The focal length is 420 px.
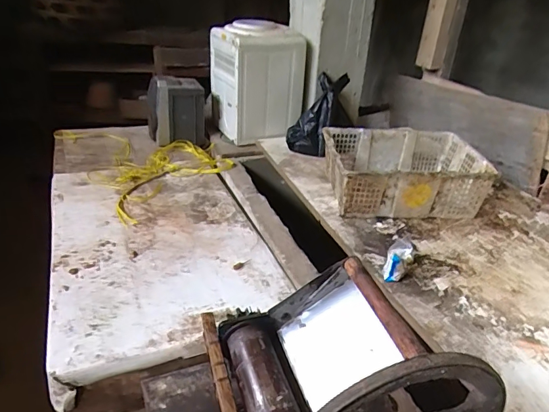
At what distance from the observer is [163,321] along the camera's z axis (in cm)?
90.6

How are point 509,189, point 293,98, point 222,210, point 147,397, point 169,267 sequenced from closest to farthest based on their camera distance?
point 147,397 → point 169,267 → point 222,210 → point 509,189 → point 293,98

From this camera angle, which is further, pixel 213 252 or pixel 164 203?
pixel 164 203

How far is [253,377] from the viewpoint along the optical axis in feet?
1.642

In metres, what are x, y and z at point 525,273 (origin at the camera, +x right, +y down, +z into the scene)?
(0.650, 0.174, 1.085)

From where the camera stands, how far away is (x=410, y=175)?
3.917 ft

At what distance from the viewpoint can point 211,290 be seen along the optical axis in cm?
99.1

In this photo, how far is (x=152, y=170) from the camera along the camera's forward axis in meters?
1.539

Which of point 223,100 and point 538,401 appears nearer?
point 538,401

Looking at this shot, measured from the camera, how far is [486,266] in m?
1.105

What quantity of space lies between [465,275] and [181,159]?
3.606 feet

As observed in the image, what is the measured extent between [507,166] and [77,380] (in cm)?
156.1

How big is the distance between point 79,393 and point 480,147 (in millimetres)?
1548

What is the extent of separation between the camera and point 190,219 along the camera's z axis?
1281 mm

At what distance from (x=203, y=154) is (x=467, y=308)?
111.6 cm

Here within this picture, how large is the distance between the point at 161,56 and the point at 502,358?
99.19 inches

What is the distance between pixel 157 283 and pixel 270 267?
0.928ft

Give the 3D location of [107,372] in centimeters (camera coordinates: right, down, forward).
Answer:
(-32.3, 32.3, 81.1)

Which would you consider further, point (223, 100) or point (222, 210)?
point (223, 100)

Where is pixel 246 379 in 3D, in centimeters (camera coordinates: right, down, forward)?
(-3.3, 20.8, 50.3)

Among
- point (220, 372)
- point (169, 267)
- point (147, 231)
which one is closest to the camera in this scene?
point (220, 372)

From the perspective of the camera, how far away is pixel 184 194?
1.426m

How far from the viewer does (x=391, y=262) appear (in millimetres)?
1005
